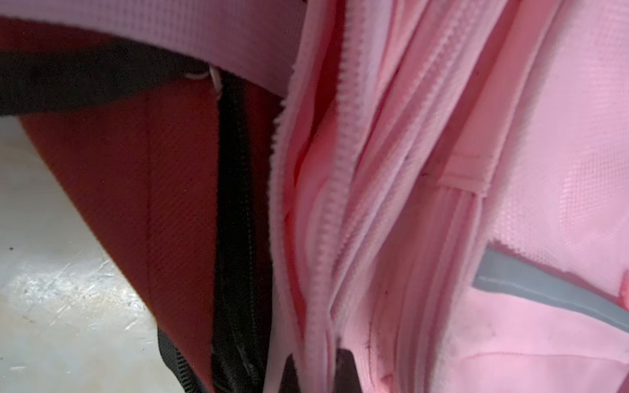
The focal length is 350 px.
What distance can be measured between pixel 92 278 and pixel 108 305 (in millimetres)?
13

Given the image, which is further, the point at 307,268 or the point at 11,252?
the point at 11,252

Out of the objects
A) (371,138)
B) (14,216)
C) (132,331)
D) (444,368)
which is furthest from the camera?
(132,331)

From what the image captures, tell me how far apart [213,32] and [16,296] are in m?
0.120

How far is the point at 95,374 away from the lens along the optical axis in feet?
0.481

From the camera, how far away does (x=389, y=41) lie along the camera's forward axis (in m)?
0.065

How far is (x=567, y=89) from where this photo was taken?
8.5 cm

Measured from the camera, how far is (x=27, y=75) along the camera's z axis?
0.064 m

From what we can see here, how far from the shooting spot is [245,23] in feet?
0.267

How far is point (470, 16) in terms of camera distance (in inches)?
2.62

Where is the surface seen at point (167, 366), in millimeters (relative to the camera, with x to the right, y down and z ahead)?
(-68, 73, 161)

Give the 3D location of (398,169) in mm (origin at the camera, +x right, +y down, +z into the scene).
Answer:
(18, -6, 74)

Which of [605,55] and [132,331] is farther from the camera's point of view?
[132,331]

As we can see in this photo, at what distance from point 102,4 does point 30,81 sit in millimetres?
20

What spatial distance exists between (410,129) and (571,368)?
0.130 m

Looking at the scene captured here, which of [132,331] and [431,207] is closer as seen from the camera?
[431,207]

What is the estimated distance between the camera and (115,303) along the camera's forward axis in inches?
5.65

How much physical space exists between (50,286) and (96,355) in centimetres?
3.4

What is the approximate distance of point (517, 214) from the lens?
0.095 m

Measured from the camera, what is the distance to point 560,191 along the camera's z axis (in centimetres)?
10.2

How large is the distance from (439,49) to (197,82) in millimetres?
54

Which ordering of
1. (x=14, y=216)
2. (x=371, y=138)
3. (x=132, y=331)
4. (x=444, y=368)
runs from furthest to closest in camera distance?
(x=132, y=331) → (x=14, y=216) → (x=444, y=368) → (x=371, y=138)

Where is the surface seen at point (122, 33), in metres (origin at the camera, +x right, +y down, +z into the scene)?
(-0.038, -0.030, 0.066)
